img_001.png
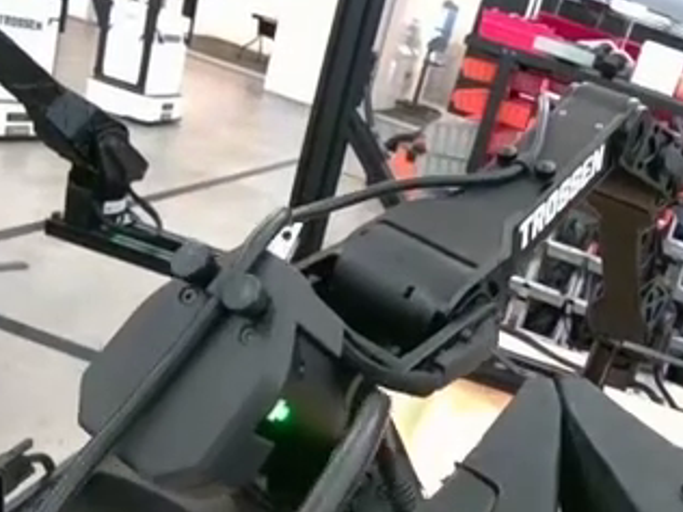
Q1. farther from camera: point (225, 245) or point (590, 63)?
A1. The more distant is point (225, 245).

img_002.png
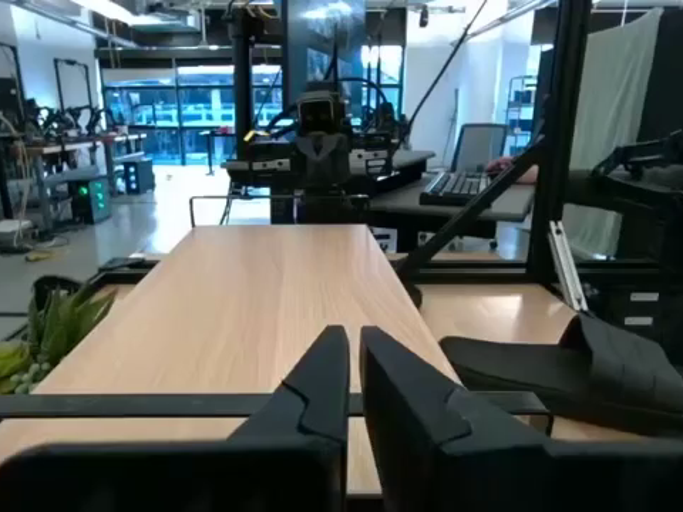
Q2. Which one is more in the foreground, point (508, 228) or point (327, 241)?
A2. Looks like point (327, 241).

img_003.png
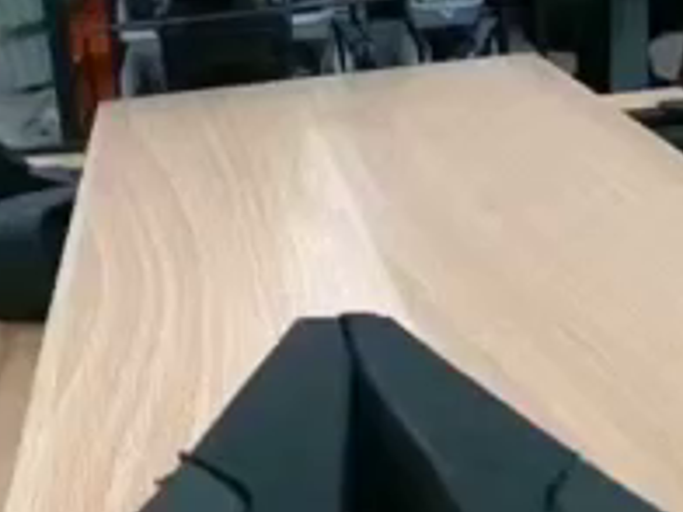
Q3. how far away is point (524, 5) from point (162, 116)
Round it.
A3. Straight line: 2.0 metres.

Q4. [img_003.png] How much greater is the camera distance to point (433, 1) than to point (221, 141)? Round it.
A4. I'd say 1.8 metres.

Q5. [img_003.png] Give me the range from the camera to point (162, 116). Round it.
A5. The camera is 0.5 metres from point (162, 116).

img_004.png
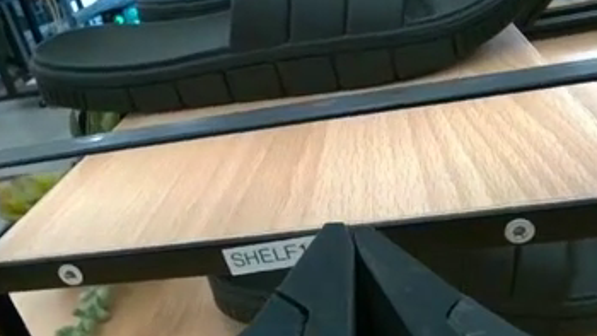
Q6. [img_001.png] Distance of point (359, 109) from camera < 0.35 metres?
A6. No

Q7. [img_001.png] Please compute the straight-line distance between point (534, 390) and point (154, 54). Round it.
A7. It comes to 4.3 metres.

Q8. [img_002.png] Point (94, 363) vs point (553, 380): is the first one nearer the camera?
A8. Yes

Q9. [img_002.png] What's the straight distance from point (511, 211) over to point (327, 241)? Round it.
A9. Somewhere around 0.6 metres.

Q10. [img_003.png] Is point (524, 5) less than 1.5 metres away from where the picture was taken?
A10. No

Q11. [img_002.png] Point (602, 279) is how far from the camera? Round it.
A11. Approximately 0.8 metres.

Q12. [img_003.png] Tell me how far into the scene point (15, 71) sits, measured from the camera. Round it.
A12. Depth: 2.6 metres.

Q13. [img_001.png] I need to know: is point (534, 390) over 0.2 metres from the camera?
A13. No

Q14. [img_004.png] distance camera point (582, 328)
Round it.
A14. It's roughly 0.3 metres from the lens.

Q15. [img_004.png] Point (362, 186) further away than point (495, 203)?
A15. Yes

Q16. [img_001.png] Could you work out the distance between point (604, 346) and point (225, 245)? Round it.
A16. Roughly 2.4 metres in a straight line.

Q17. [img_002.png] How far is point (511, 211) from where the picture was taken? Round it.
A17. Its depth is about 1.0 metres.

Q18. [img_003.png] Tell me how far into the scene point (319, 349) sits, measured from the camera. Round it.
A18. Its depth is about 0.1 metres.

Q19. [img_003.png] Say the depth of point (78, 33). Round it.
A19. Roughly 2.5 metres.

